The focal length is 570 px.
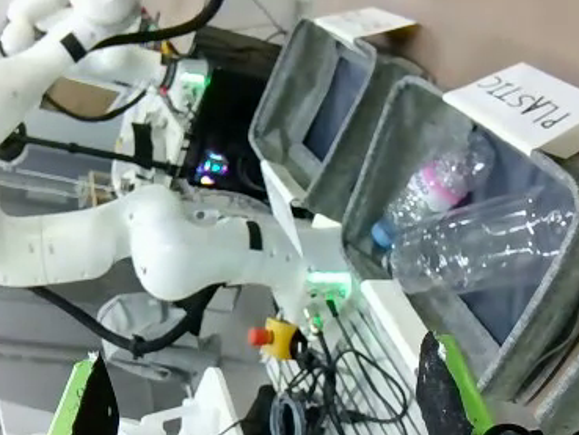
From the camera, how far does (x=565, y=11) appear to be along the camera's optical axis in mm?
507

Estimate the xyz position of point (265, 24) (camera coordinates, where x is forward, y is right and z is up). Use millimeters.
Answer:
(2494, -97, 874)

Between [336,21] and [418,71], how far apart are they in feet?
0.523

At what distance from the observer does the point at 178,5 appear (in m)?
1.957

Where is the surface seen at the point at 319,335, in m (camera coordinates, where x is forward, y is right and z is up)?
(1.022, 0.056, -0.212)

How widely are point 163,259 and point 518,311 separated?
52.3cm

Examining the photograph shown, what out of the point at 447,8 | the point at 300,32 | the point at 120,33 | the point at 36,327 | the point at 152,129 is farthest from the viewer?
the point at 36,327

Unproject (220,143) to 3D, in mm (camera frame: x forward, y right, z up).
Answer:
(2217, -268, 289)

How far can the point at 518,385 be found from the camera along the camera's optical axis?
451mm

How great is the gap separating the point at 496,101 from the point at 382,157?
0.177 metres

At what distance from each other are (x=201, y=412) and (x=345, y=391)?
0.401 meters

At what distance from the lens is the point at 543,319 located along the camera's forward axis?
16.10 inches

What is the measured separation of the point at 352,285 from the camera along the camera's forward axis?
976 millimetres

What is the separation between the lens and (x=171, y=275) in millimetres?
854

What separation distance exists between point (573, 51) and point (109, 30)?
60.2 cm

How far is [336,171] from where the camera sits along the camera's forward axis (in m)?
0.694

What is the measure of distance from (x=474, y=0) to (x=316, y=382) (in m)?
0.720

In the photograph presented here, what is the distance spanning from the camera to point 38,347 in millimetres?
3529

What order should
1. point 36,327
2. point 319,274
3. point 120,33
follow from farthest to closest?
point 36,327 → point 319,274 → point 120,33

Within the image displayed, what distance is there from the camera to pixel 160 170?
193.0 centimetres

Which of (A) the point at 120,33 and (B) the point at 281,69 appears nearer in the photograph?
(A) the point at 120,33

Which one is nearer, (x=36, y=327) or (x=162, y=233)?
(x=162, y=233)

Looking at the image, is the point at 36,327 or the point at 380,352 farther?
the point at 36,327
